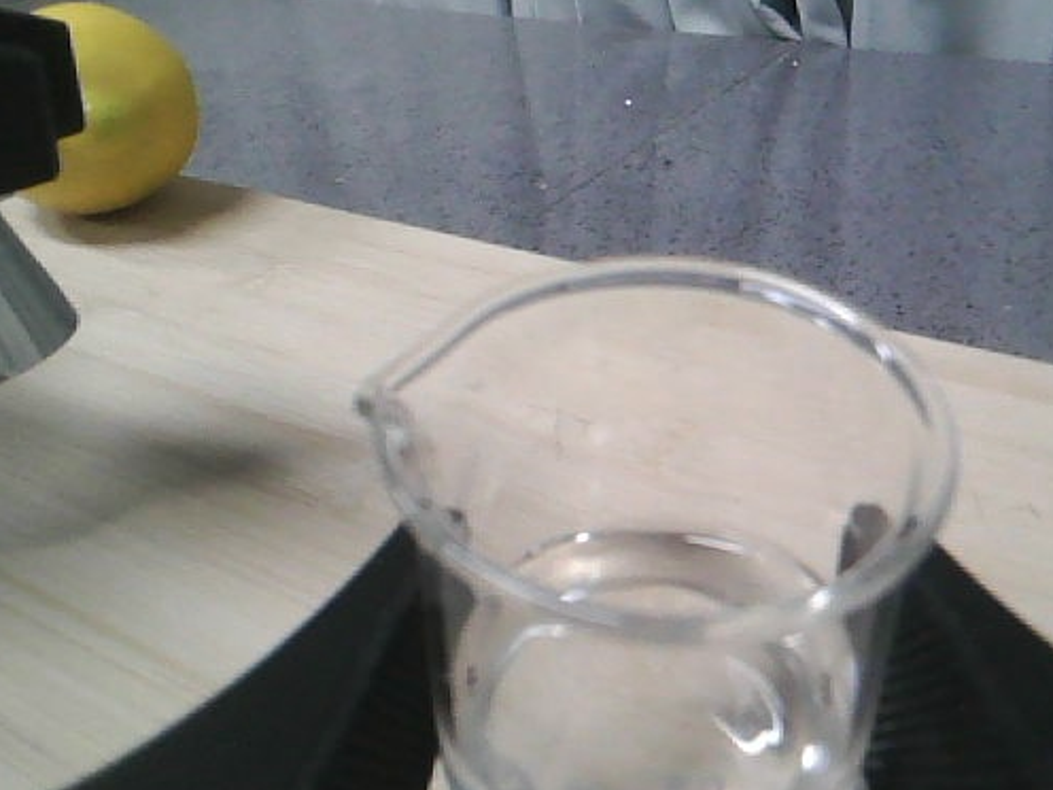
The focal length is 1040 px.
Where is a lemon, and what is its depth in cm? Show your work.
Position in the image: (141, 111)
Endpoints: (106, 212), (122, 10)
Span in pixels = √((122 − 106)² + (212 − 10)²) = 203 px
Actual span ≈ 6.1 cm
Depth = focal length × actual span / span in pixels = 1040 × 6.1 / 203 = 31.3 cm
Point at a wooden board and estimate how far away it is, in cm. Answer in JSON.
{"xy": [179, 487], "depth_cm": 21.5}
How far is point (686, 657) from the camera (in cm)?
12.8
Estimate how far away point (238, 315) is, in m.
0.276
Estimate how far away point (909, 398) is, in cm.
20.8
